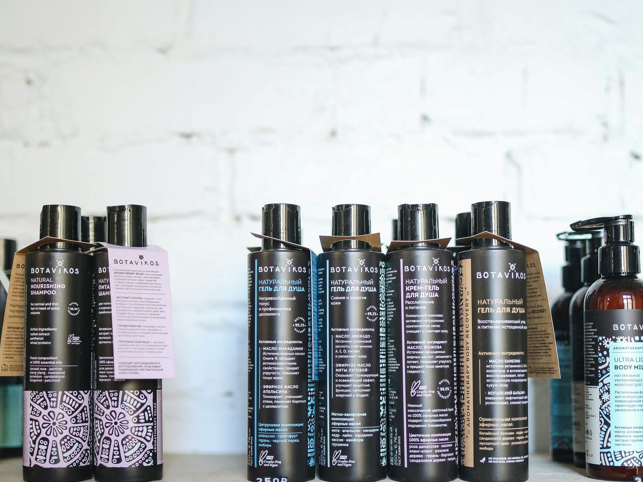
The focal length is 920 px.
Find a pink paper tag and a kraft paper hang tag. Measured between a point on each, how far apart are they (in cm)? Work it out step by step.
Pink paper tag: pixel (141, 312), depth ≈ 60.3 cm
Kraft paper hang tag: pixel (534, 312), depth ≈ 63.5 cm
Offset in the image plane ≈ 26.4 cm
Depth offset = 63.5 - 60.3 = 3.2 cm
Total distance = sqrt(offset in the image plane^2 + depth offset^2) = sqrt(26.4^2 + 3.2^2) = 26.6 cm
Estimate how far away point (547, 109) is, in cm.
76.4
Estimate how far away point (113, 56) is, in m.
0.78
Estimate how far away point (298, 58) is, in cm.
76.9
